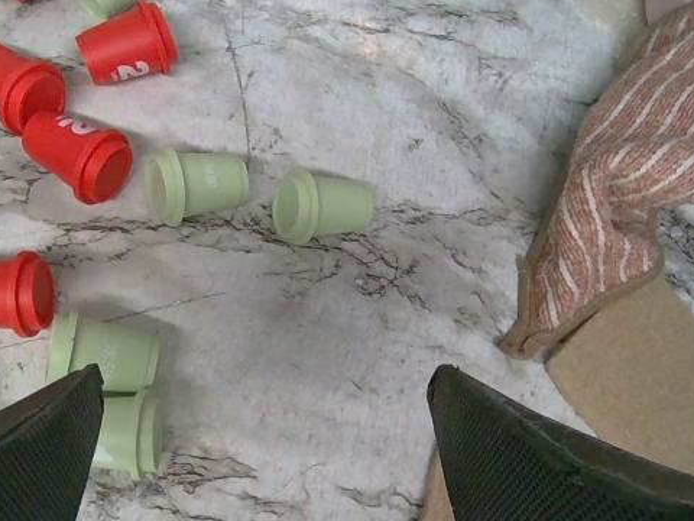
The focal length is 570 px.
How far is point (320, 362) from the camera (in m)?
0.280
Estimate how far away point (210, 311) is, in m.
0.275
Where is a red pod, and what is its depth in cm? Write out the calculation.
Position in the image: (132, 45)
Opposite edges: (86, 66), (170, 29)
Size in the image = sqrt((170 - 86)^2 + (66 - 29)^2) = 92 px
Actual size: about 4.4 cm
Depth = focal length * actual size / size in the image = 570 * 4.4 / 92 = 27.3 cm
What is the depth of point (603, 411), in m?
0.298
